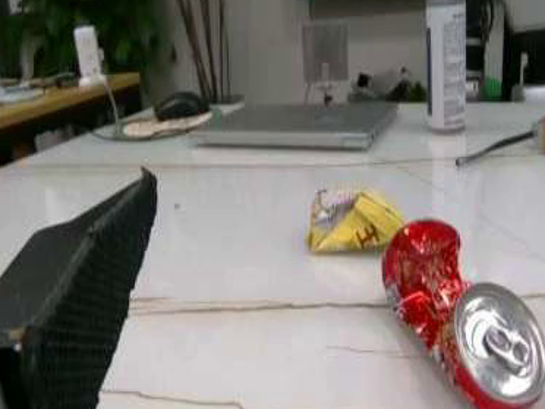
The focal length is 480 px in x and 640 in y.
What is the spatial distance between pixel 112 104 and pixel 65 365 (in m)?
1.873

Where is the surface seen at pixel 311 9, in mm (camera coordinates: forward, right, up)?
(2631, 221, 818)

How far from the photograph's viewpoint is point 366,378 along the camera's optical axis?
0.953 ft

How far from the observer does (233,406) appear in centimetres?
29.2

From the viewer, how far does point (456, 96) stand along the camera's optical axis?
0.650 meters

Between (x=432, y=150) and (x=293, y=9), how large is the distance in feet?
7.241

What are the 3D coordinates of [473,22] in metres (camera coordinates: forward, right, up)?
(0.909, 0.402, 0.271)

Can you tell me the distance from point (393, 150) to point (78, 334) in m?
0.595

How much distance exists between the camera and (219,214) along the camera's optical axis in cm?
54.1

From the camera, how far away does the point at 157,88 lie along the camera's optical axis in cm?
331.6

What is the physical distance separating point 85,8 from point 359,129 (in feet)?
8.037

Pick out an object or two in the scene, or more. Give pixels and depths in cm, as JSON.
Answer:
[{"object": "yellow wrapper", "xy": [352, 222], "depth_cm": 41.5}, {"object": "crushed red can", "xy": [469, 318], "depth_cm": 25.5}]

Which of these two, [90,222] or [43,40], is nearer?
[90,222]

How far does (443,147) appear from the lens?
0.621m

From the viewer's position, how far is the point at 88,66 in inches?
71.46

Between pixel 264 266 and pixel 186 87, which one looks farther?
pixel 186 87

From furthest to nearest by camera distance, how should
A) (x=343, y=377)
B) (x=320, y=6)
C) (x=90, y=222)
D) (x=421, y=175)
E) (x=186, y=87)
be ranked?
(x=186, y=87), (x=320, y=6), (x=421, y=175), (x=343, y=377), (x=90, y=222)

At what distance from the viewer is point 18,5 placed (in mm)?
2919
